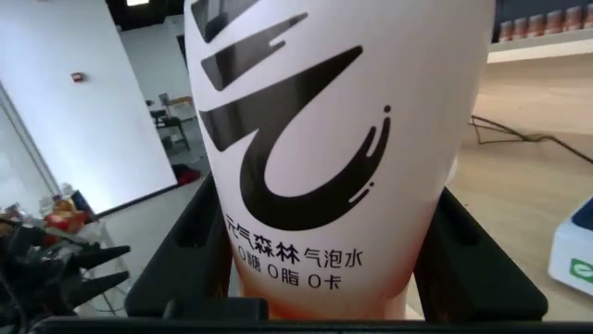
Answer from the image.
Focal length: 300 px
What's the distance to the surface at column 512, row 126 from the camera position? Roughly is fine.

0.58 m.

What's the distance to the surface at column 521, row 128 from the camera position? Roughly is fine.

0.56 m.

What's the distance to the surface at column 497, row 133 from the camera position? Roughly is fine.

0.59 m.

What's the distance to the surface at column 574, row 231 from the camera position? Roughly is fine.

0.24 m.

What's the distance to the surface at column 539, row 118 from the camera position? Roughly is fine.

0.54 m.

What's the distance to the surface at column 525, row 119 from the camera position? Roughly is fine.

0.56 m.

